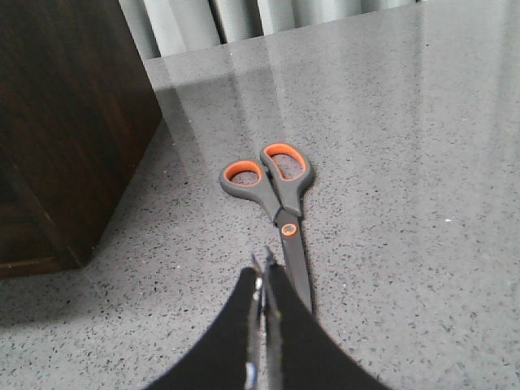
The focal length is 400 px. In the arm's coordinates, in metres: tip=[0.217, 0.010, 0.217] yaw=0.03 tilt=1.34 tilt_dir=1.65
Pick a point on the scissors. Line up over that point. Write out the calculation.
Scissors: pixel (279, 194)
Going straight down, the gripper lands: below the image
Error right in the image ≈ -0.007 m
Error up in the image ≈ 0.177 m
Image right, in the arm's axes = (cos(yaw), sin(yaw)) = (cos(0.03), sin(0.03)) = (1.000, 0.030)
Image up, in the arm's axes = (-sin(yaw), cos(yaw)) = (-0.030, 1.000)
Move = error right × image right + error up × image up = -0.007 × (1.000, 0.030) + 0.177 × (-0.030, 1.000) = (-0.012, 0.177) m
New position = tip + move = (0.217, 0.010) + (-0.012, 0.177) = (0.205, 0.187) m
Distance to move = √((-0.012)² + 0.177²) = 0.177 m
Lined up to begin with (within 0.02 m)? 0.177 ≥ 0.02, so no
